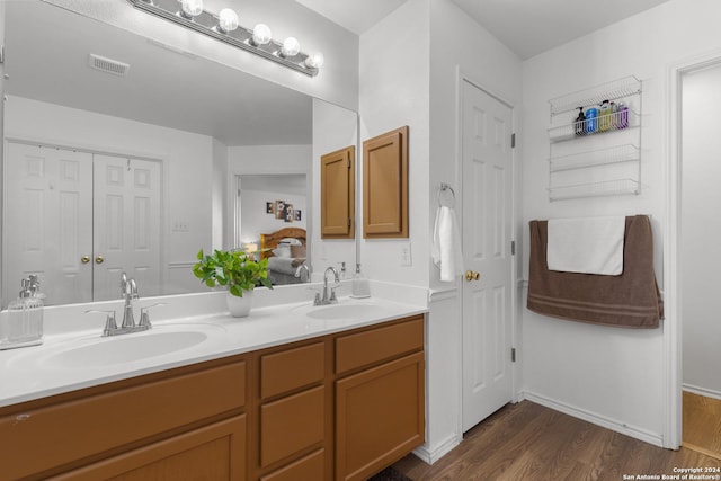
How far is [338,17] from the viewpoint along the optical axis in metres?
2.15

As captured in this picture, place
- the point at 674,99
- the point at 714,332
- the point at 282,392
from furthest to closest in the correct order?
the point at 714,332, the point at 674,99, the point at 282,392

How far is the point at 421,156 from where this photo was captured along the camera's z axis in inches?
76.1

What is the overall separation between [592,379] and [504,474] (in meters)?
0.99

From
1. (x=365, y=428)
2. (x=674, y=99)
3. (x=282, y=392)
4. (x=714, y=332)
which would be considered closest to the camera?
(x=282, y=392)

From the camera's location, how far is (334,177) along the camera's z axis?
7.39ft

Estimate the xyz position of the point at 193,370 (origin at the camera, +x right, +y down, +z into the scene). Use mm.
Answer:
(-523, 405, 1085)

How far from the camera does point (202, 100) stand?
5.54ft

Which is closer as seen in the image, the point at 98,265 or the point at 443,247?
the point at 98,265

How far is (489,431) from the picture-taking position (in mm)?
2160

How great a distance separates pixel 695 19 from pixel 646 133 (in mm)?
607

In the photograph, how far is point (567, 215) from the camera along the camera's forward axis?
2.39 m

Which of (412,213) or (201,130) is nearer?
(201,130)

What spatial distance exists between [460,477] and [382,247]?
4.20 feet

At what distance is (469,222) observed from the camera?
2.16 meters

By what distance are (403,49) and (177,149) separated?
4.52ft

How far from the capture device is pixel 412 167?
1.99 metres

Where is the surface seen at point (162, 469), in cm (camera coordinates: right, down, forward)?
(-59, 68, 103)

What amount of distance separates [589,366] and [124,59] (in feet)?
10.1

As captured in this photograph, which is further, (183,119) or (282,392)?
(183,119)

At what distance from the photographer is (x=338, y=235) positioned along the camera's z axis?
88.9 inches

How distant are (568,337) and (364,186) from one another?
174cm

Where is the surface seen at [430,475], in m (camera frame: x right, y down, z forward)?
(0.36, 1.19, 1.76)
